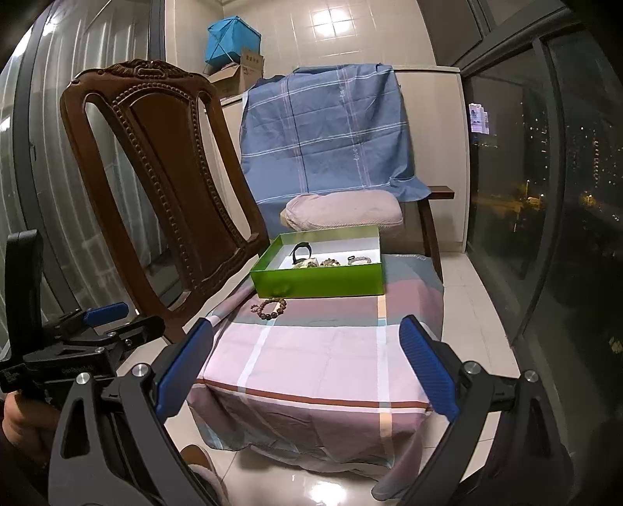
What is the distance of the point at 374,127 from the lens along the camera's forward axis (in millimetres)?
1100

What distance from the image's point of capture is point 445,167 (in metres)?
1.10

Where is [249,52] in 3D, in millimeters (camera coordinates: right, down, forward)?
(-409, -1409, 1207)

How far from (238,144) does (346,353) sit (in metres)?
1.42

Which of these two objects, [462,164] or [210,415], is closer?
[210,415]

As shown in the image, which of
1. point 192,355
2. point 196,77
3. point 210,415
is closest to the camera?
point 192,355

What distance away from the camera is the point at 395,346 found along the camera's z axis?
0.33m

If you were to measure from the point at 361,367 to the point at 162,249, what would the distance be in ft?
5.68

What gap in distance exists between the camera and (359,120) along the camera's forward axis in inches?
43.43

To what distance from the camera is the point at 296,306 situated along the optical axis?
18.92 inches

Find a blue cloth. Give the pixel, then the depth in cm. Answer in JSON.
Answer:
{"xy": [327, 129], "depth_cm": 116.2}

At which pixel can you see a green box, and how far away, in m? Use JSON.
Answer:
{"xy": [319, 282], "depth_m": 0.475}

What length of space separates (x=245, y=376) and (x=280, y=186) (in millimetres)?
1085

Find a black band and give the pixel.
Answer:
(301, 253)

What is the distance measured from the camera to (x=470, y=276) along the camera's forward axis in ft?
3.53

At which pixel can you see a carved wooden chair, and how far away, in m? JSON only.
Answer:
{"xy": [156, 175], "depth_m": 0.363}

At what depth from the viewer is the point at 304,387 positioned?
30.2 cm

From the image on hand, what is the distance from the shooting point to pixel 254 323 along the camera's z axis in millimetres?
454

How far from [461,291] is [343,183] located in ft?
2.74

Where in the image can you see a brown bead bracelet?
(273, 308)

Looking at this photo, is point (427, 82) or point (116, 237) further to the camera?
point (427, 82)

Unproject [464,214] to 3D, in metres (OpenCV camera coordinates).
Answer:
(0.930, -0.226, 1.192)

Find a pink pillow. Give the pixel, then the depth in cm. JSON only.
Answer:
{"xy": [343, 210], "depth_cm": 73.8}
